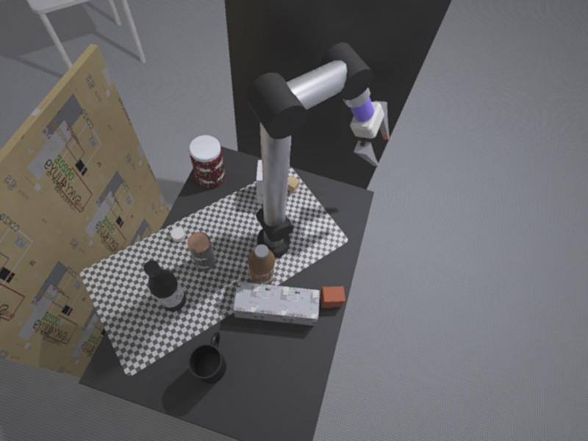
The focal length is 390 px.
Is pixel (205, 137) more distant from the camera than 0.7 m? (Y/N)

Y

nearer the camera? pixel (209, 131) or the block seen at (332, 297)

That would be the block seen at (332, 297).

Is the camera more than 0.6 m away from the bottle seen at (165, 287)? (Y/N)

Y

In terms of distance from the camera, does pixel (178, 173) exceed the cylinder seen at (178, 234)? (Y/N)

Y

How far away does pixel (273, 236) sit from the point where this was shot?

0.922 m or so.

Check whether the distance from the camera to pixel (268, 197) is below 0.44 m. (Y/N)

N

